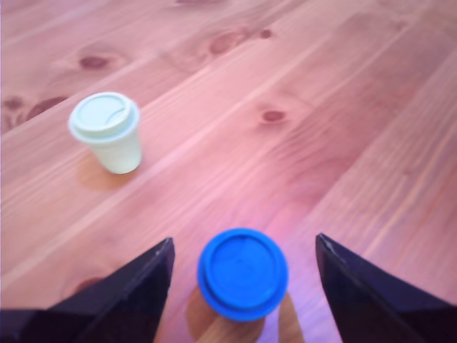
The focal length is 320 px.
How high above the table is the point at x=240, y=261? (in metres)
0.040 metres
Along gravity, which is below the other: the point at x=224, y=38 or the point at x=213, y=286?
The point at x=224, y=38
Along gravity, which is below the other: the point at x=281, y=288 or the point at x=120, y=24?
The point at x=120, y=24
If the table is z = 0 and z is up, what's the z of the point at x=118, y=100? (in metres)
0.042 metres
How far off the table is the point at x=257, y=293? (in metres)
0.040 metres
